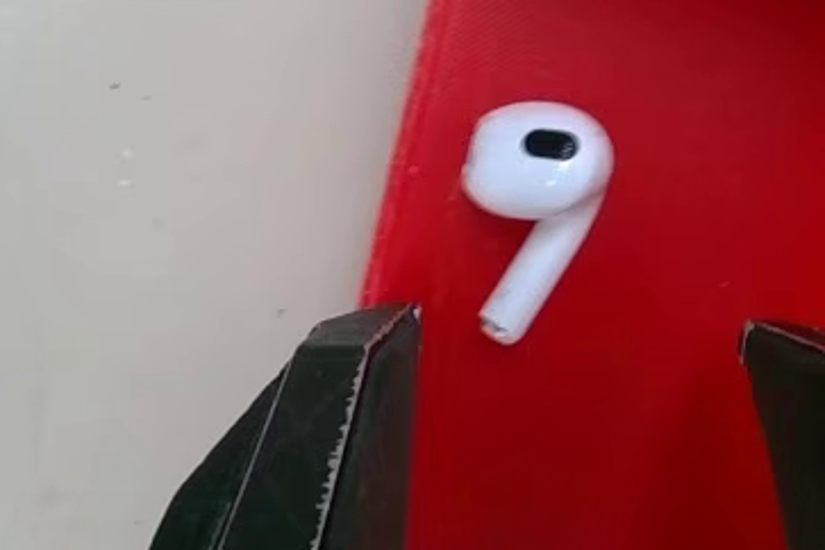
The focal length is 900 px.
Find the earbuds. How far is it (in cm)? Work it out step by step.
Location: (539, 189)
Edges: (467, 197), (581, 242)
Size in the image = √((581 - 467)² + (242 - 197)²) = 123 px
Physical size ≈ 1.6 cm
Distance = focal length · physical size / size in the image = 900 · 1.6 / 123 = 11.7 cm
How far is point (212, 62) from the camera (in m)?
0.117
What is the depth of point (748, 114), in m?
0.124
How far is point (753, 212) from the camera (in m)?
0.127
